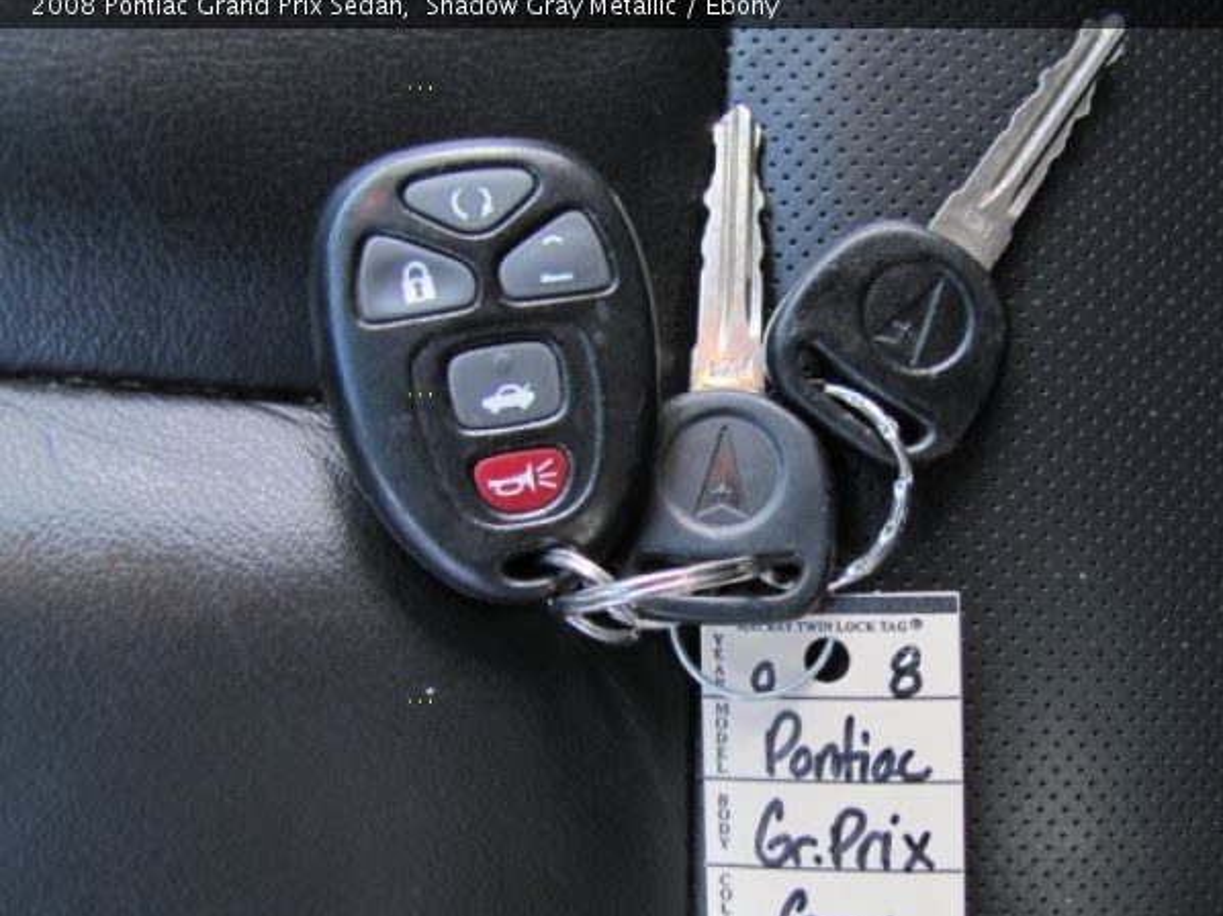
The paper key tag is less than 600 millimeters from camera, true?
=> yes
Say the depth of the key ring at pixel [847, 575].
=> 258 millimeters
Give me the direct distance from the black key fob remote at pixel [487, 354] to the metal split ring at pixel [655, 587].
=> 39 millimeters
What's the depth of the black key fob remote in this frame?
=> 243 millimeters
What distance separates the metal split ring at pixel [655, 587] from the camera?
=> 241 millimeters
Depth estimate for the car key at pixel [735, 428], please.
=> 253 millimeters
Tell me if point [62, 569] is nearer to the camera than 100 millimeters.
=> no
